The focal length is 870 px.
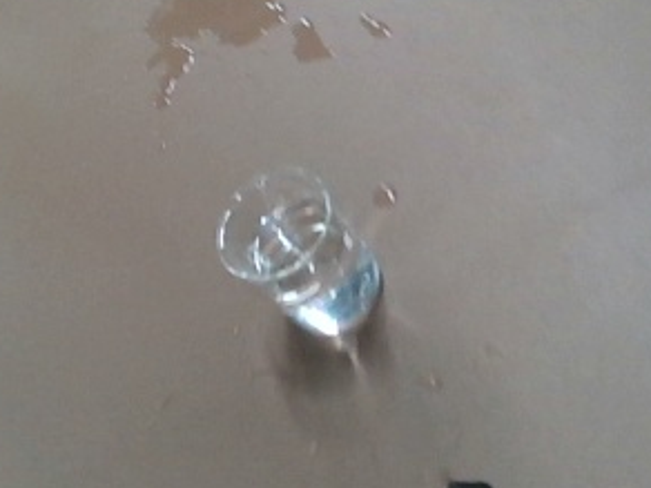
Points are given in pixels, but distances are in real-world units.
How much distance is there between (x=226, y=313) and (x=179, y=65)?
0.543ft

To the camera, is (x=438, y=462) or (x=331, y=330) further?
(x=331, y=330)

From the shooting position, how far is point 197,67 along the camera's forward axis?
1.558ft

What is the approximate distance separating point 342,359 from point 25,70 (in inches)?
12.47

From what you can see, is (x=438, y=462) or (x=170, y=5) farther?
(x=170, y=5)

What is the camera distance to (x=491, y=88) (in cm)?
39.0

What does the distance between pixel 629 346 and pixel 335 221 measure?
13.3 cm

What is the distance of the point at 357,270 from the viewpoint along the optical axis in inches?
14.40

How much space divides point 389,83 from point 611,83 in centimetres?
10.2

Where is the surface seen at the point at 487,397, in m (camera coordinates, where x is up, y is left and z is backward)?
(-0.056, -0.059, -0.327)

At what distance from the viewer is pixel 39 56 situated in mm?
543

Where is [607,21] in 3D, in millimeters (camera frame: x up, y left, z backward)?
(98, -123, -381)

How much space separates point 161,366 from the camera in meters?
0.391

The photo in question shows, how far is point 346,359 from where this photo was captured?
35.6 cm

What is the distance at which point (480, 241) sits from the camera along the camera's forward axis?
35.6cm

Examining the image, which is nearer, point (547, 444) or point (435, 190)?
point (547, 444)

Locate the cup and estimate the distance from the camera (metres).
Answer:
(299, 248), 0.386 metres

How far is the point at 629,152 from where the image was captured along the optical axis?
349 millimetres
